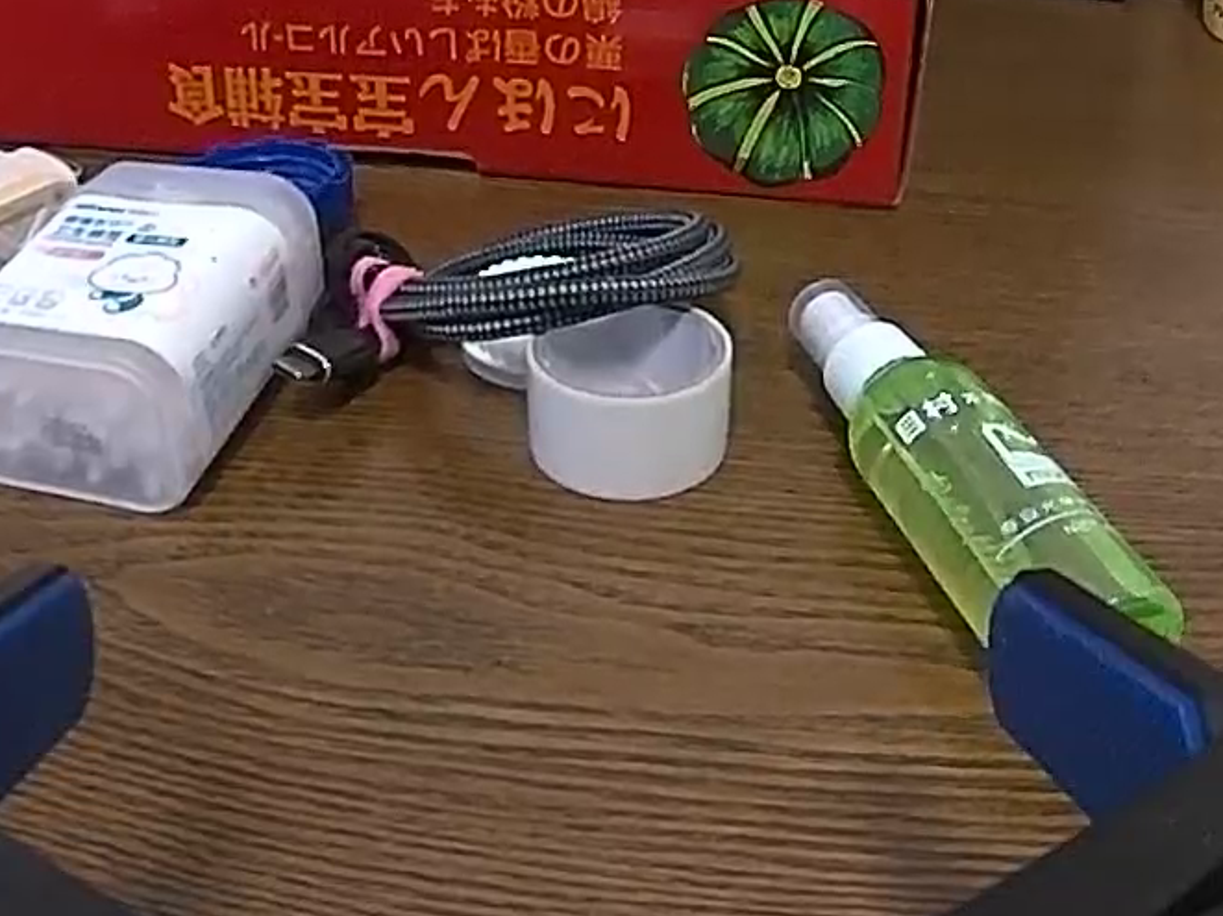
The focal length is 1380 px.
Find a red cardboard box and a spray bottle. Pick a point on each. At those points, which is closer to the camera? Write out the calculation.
Red cardboard box: pixel (526, 8), depth ≈ 40.4 cm
Spray bottle: pixel (988, 507), depth ≈ 23.9 cm
Depths: 23.9 < 40.4
Closer to the camera: spray bottle
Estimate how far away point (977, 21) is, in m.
0.585
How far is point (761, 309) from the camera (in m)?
0.360
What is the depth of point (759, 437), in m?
0.309
